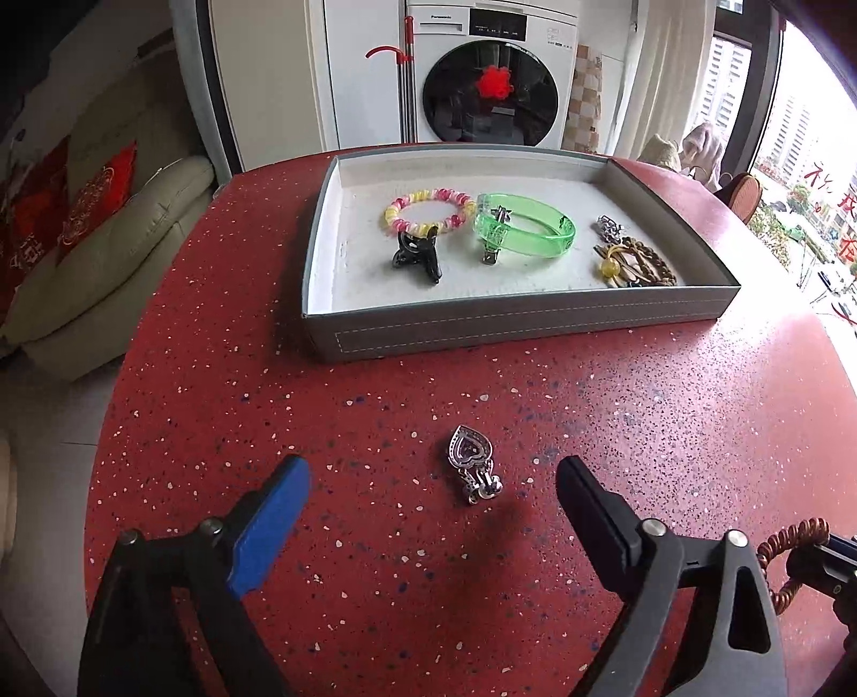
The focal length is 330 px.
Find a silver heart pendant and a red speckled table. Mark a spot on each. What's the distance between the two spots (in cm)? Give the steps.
Silver heart pendant: pixel (472, 467), depth ≈ 13.3 cm
Red speckled table: pixel (670, 429), depth ≈ 14.2 cm
Offset across the image ≈ 11.2 cm
Depth offset = 14.2 - 13.3 = 0.9 cm
Straight-line distance = sqrt(offset across the image^2 + depth offset^2) = sqrt(11.2^2 + 0.9^2) = 11.2 cm
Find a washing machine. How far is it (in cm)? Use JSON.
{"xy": [490, 91], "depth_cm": 84.8}
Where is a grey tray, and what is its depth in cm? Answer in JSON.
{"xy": [515, 322], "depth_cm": 15.8}
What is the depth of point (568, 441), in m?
0.141
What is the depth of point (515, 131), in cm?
98.8
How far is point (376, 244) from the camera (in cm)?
21.9
